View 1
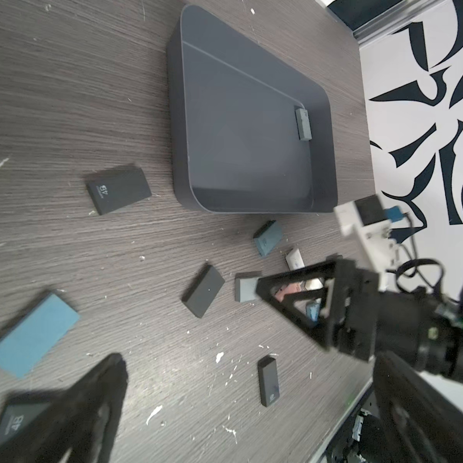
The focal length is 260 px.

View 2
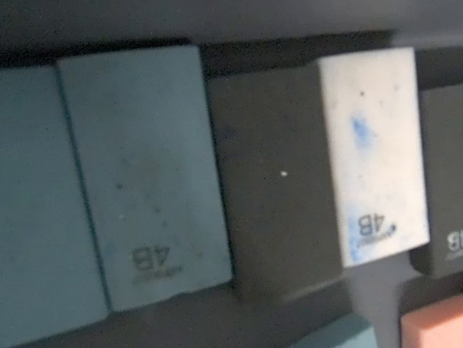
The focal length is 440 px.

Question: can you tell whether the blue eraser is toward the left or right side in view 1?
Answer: left

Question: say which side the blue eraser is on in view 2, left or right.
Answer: left

